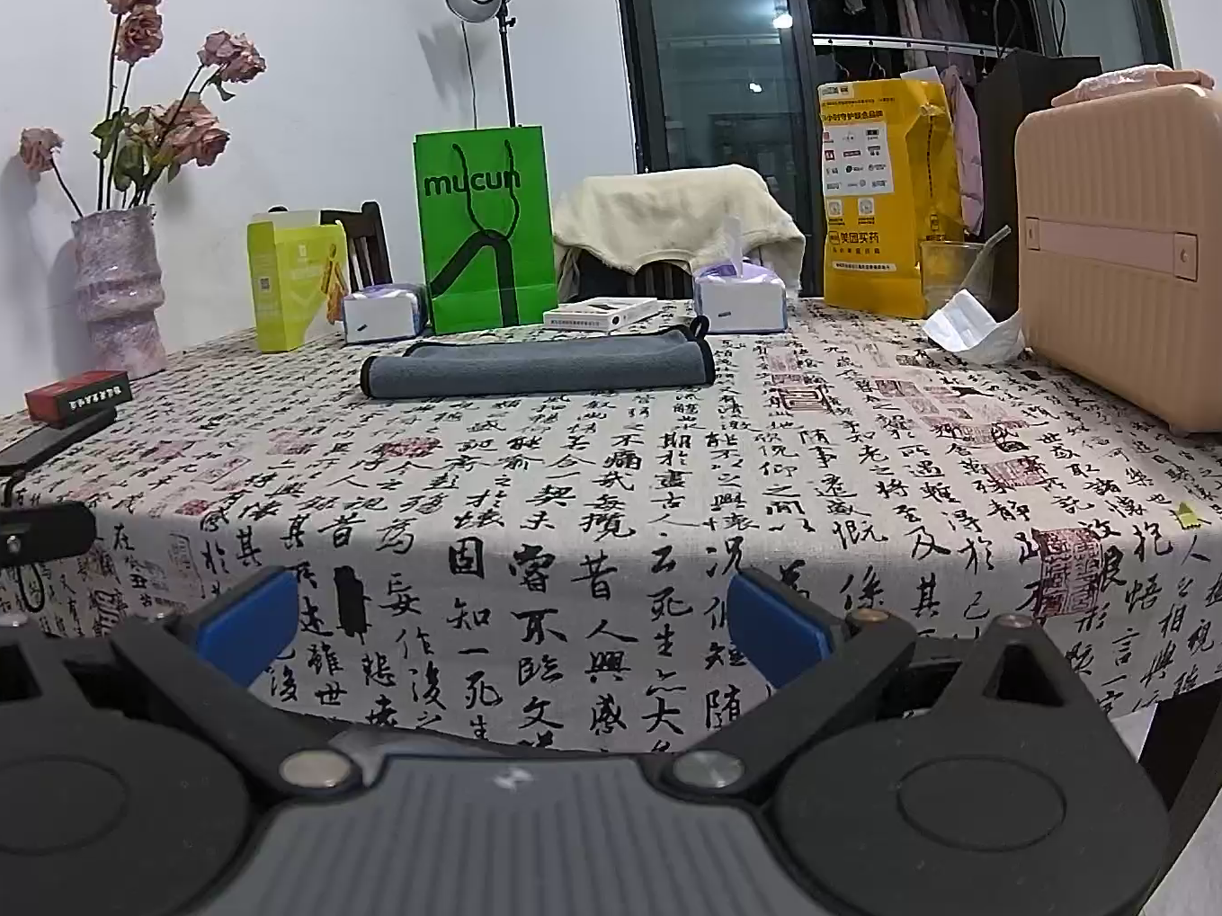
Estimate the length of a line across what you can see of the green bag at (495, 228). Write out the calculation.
Actual span ≈ 17.0 cm
Opposite edges: (421, 235), (550, 223)
Span in pixels = √((550 - 421)² + (235 - 223)²) = 130 px
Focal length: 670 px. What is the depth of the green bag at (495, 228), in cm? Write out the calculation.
Depth = focal length · actual span / span in pixels = 670 · 17.0 / 130 = 87.6 cm
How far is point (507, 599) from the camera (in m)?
0.297
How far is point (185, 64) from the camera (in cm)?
97.7
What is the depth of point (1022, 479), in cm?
28.2
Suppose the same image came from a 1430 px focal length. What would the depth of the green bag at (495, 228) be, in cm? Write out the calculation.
Depth = focal length · actual span / span in pixels = 1430 · 17.0 / 130 = 187.0 cm
